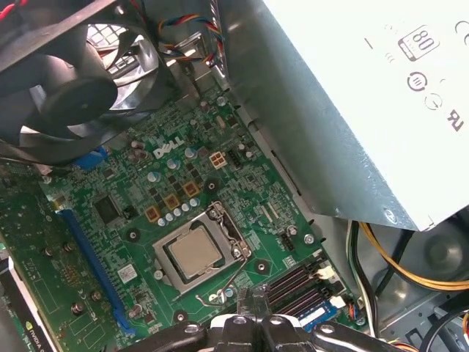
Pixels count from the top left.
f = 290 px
**Is the black fan less or more of a hazard to an arm working on the right side of the view than to one on the left?**
Less

**To stretch a string straight from the camera to one object, which needs the shorter string, the black fan or the chip at pixel (106, 209)?**
The black fan

**For the black fan and the chip at pixel (106, 209) to be equally far from the camera by moving only the black fan, should the black fan go toward the camera or away from the camera?**
Away from the camera

